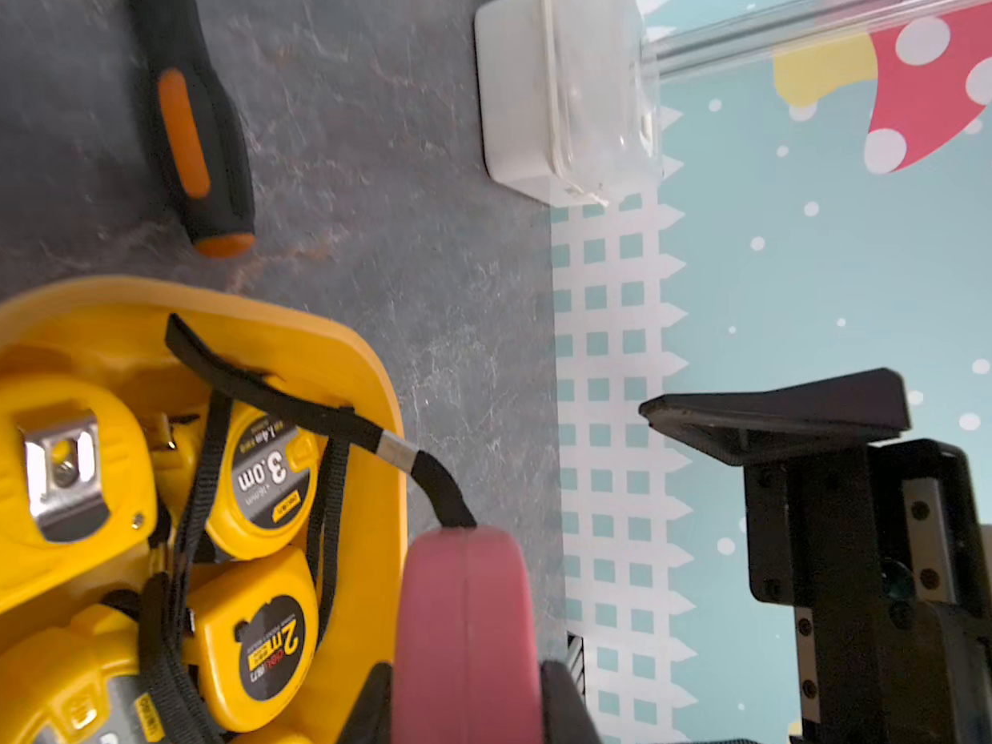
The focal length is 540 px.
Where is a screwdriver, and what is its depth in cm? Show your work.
Location: (196, 126)
Edge pixels: (149, 104), (220, 83)
Size in pixels = √((220 − 149)² + (104 − 83)²) = 74 px
Physical size ≈ 2.5 cm
Distance = focal length × physical size / size in pixels = 540 × 2.5 / 74 = 18.2 cm
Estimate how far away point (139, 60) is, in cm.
19.6
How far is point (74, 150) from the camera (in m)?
0.176
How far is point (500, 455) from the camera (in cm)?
51.5
